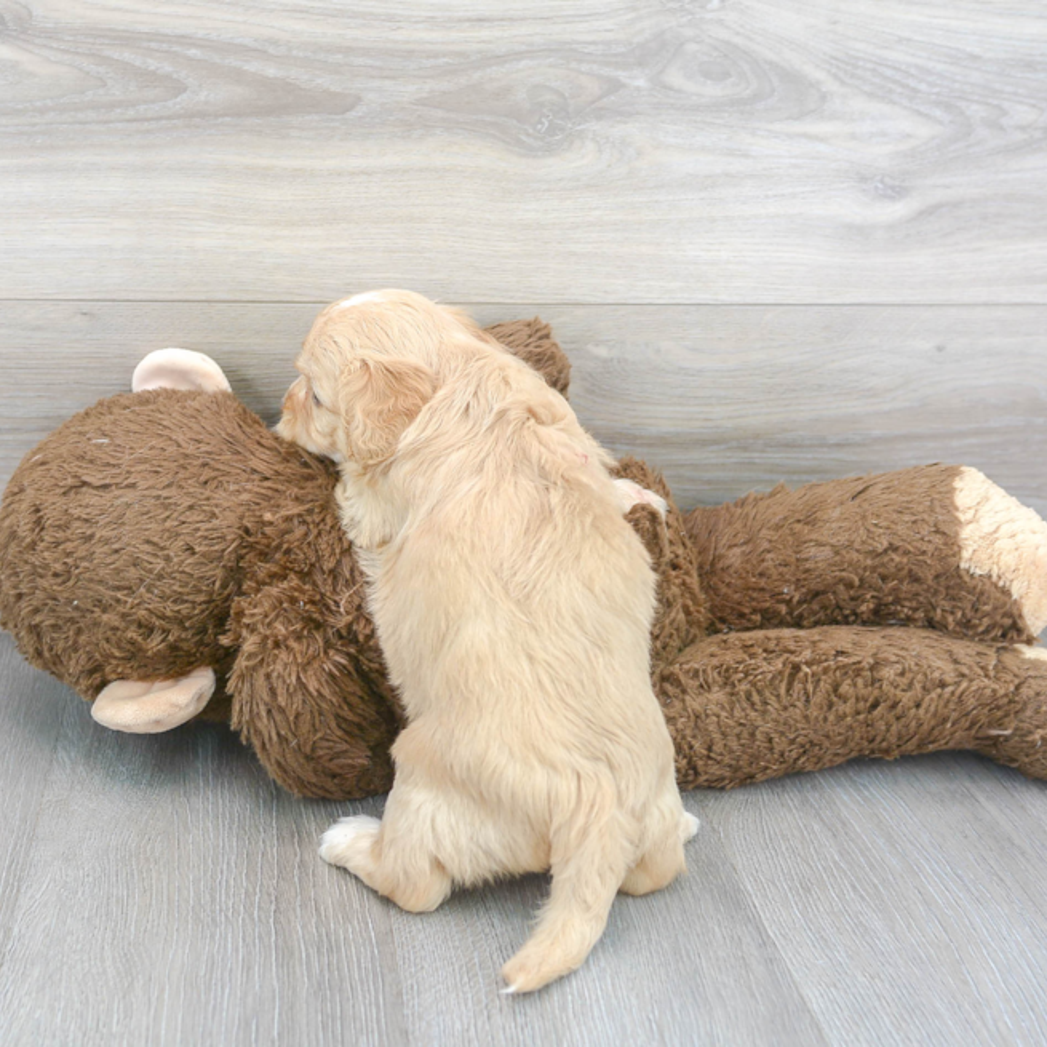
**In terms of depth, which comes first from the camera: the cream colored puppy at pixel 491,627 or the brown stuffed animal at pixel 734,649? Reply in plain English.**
Closer: the cream colored puppy

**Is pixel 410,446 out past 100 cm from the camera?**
Nope

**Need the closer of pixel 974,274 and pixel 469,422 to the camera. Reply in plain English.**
Pixel 469,422 is closer.

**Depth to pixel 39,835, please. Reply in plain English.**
Pixel 39,835 sits about 68.9 cm away.

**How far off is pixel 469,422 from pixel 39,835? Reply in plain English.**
Around 26.8 cm.

